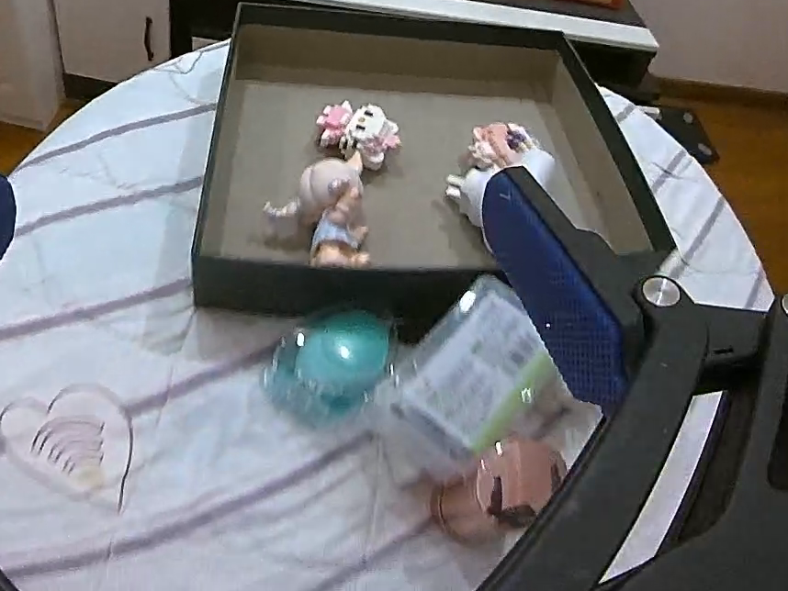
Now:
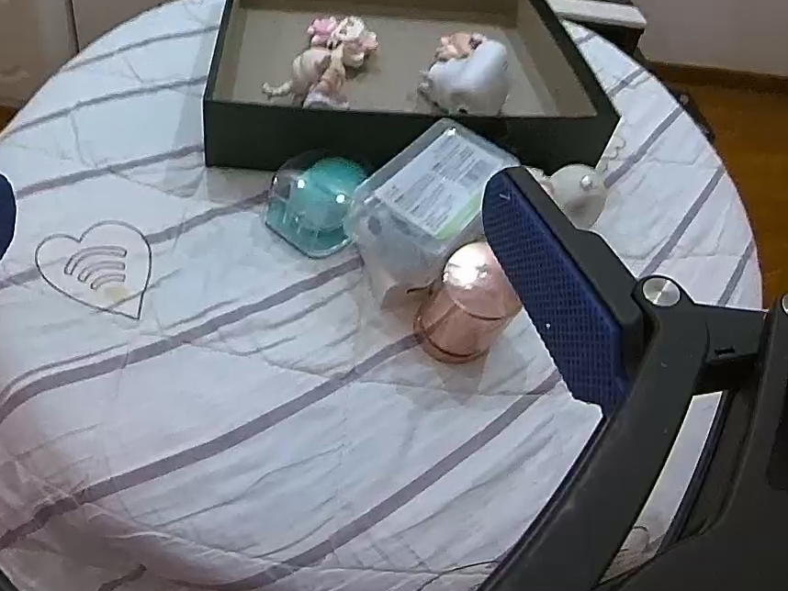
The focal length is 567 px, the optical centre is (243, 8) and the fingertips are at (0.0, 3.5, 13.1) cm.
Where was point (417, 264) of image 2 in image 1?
[446, 463]
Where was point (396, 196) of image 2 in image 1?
[428, 394]
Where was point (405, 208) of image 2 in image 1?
[439, 411]
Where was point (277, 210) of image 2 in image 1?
[281, 380]
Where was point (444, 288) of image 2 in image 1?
[475, 484]
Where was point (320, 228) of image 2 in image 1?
[332, 399]
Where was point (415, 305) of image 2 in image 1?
[434, 482]
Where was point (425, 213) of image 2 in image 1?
[462, 416]
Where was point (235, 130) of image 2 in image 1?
[231, 282]
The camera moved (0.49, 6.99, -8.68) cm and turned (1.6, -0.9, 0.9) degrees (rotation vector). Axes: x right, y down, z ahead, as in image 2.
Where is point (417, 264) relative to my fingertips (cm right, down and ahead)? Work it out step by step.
Match in image 1: (446, 463)
Lens distortion: too large to triangulate
Depth ≈ 24.4 cm
Right of the camera ≈ 8.4 cm
Down from the camera ≈ 12.3 cm
Offset = (right, down, depth) − fingertips = (8.4, 12.3, 24.4) − (0.0, 3.5, 13.1) = (8.4, 8.8, 11.3) cm
Would the fingertips close on that exact spot? no
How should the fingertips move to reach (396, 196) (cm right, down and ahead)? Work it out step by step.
Match in image 1: (428, 394)
Lens distortion: too large to triangulate
Depth ≈ 26.4 cm
Right of the camera ≈ 7.6 cm
Down from the camera ≈ 9.4 cm
Offset = (right, down, depth) − fingertips = (7.6, 9.4, 26.4) − (0.0, 3.5, 13.1) = (7.6, 5.9, 13.3) cm
Would the fingertips close on that exact spot? no
